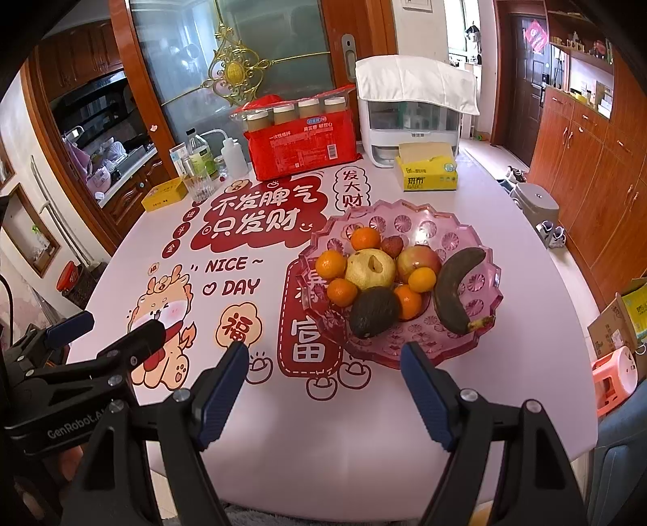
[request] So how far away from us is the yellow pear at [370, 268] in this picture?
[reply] That's 32.1 centimetres.
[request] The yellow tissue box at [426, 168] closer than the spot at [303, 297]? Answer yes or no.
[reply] No.
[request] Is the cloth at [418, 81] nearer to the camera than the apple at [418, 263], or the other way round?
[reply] The closer one is the apple.
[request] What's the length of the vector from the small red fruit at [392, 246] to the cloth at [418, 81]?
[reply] Estimated: 40.7 centimetres.
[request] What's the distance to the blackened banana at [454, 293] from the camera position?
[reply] I'd estimate 26.8 centimetres.
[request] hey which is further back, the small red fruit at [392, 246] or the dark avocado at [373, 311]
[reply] Looks like the small red fruit.
